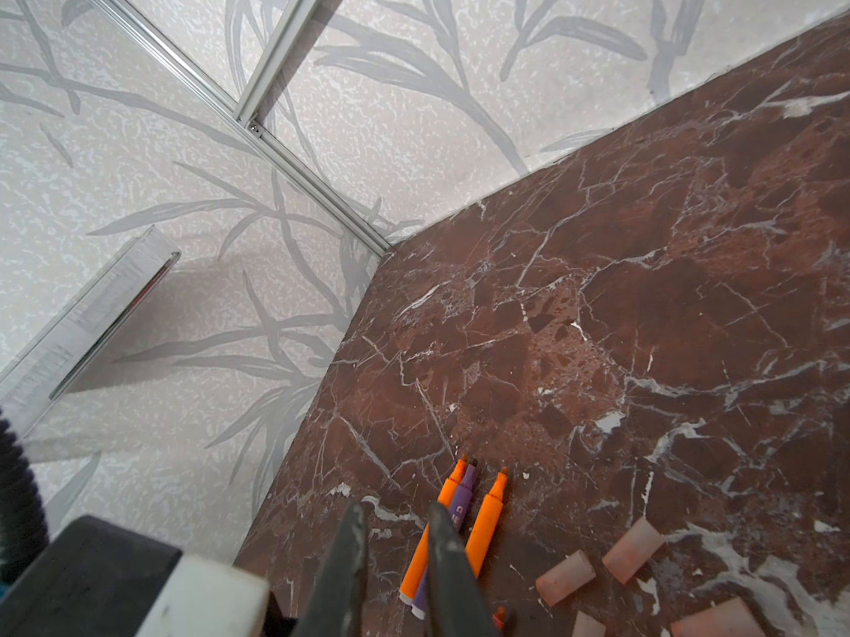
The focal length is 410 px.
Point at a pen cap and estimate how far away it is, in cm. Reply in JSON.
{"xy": [570, 574], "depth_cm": 25.6}
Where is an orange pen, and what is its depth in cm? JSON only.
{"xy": [415, 572], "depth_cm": 7.1}
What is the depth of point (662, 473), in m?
0.260
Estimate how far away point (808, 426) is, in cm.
22.1
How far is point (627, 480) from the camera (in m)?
0.273
